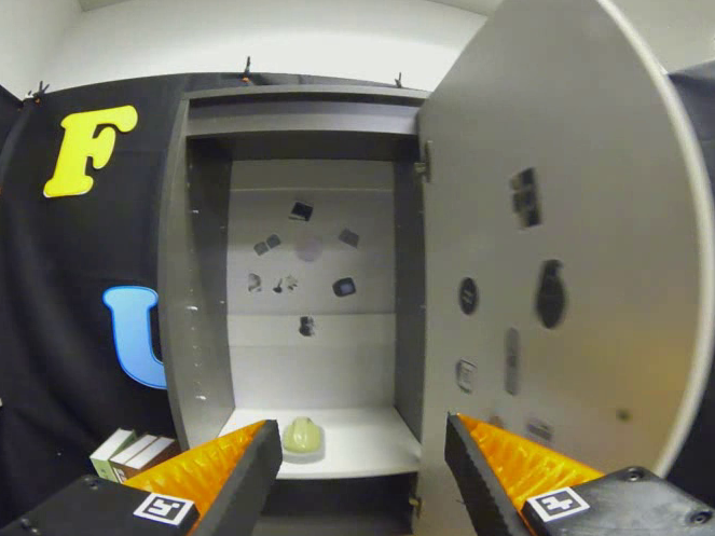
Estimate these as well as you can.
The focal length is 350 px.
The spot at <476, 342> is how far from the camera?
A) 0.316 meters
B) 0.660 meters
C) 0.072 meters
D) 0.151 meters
A)
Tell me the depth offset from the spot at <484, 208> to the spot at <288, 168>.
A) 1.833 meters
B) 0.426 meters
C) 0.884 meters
B)
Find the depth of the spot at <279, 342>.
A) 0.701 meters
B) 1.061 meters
A)
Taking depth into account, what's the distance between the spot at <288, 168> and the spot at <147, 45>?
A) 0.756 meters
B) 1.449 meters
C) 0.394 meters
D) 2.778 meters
A)
